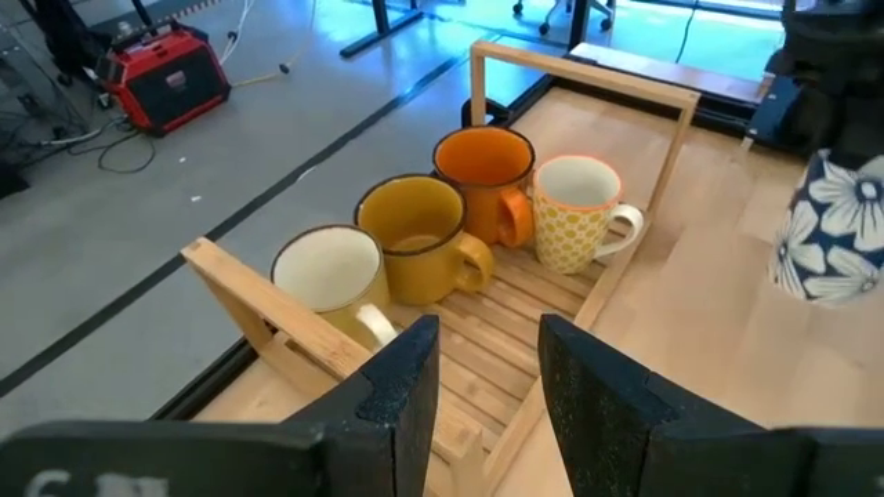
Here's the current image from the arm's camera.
Prompt: Reading the image from its left edge, does the orange mug near (482, 173) come later than the white mug near (332, 269)?
Response: yes

Prompt: Pushing the orange mug near (482, 173) in a straight line until it touches the white mug near (332, 269): which way does the orange mug near (482, 173) travel in the camera's view, left or right?
Response: left

